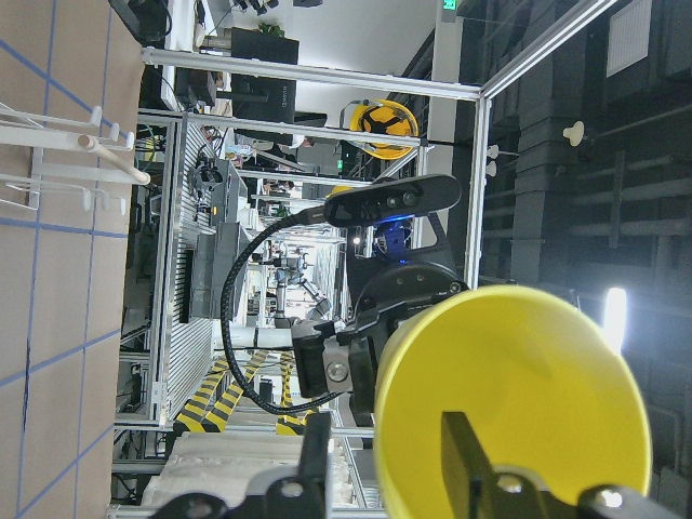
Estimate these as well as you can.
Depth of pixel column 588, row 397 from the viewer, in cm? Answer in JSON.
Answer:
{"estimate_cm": 18}
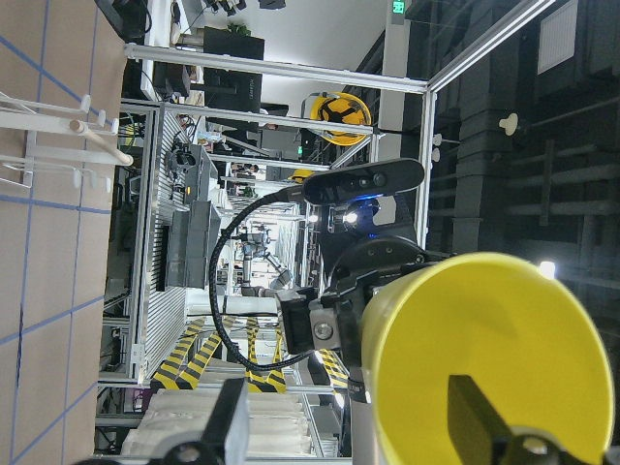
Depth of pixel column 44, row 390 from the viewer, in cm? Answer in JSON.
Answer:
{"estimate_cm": 94}
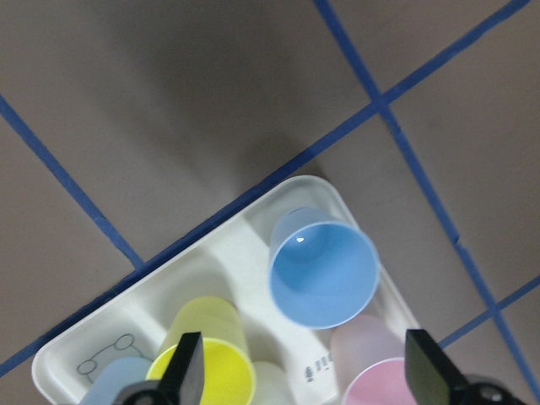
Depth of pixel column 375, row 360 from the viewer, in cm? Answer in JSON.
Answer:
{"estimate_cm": 29}
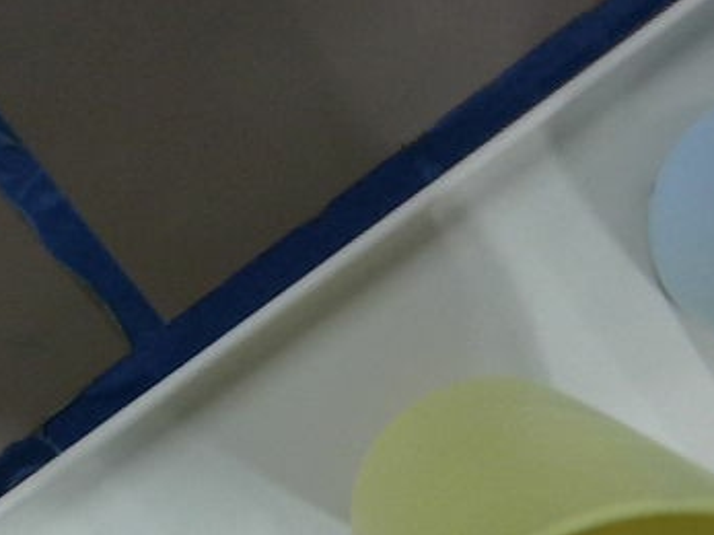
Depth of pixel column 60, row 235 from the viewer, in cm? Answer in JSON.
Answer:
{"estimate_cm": 20}
